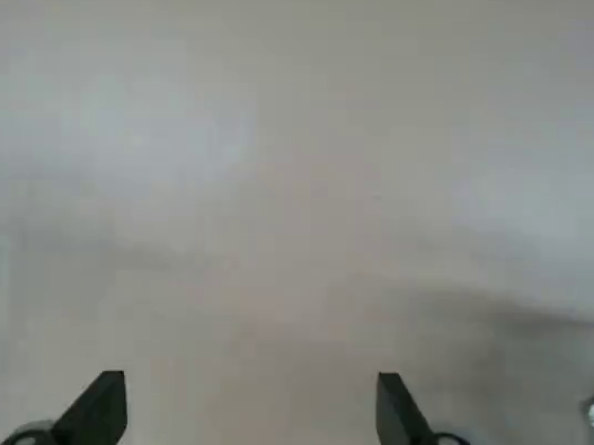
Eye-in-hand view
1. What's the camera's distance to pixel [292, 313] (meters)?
0.500
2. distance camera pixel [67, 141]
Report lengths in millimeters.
502
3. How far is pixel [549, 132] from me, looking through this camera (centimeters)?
46.9
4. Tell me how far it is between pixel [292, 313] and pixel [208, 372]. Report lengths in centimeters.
12.6
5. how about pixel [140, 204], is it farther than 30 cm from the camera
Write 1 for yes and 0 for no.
1
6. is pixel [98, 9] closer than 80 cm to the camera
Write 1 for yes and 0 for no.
1
